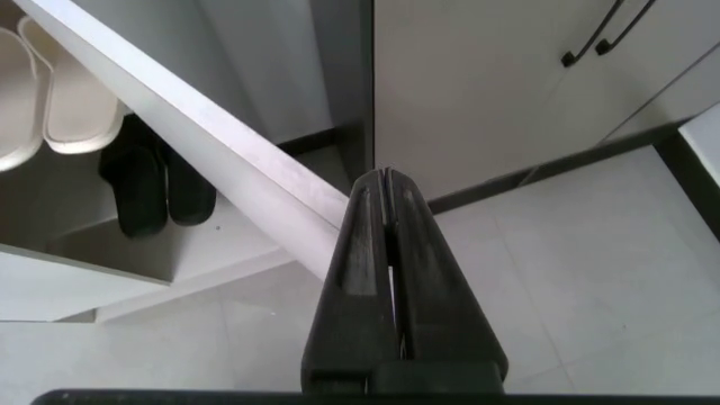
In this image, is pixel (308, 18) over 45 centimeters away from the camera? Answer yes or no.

Yes.

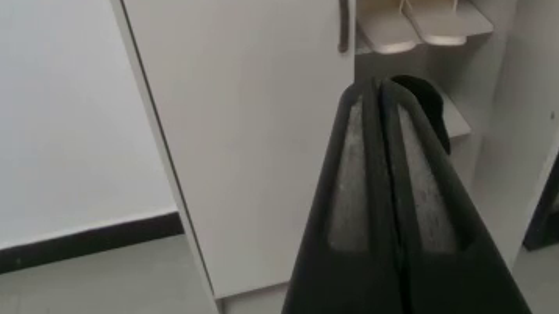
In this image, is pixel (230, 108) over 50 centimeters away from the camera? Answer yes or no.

Yes.

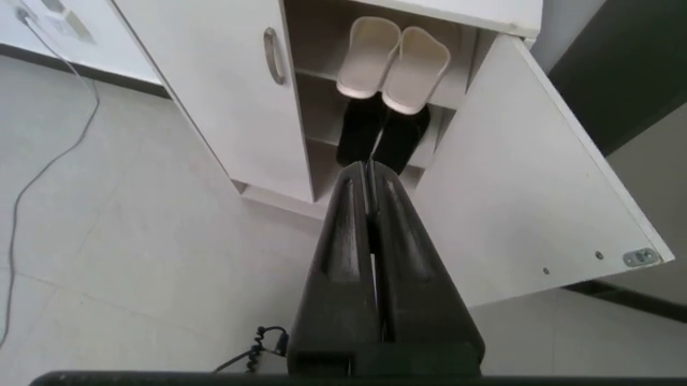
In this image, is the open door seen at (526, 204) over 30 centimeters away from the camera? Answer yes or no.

Yes.

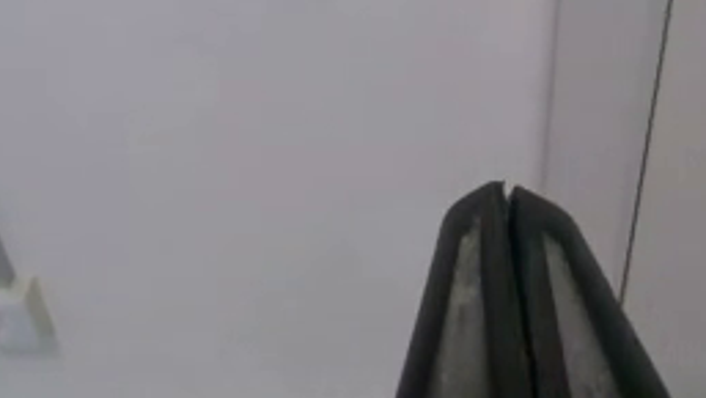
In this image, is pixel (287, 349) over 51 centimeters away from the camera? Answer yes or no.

Yes.

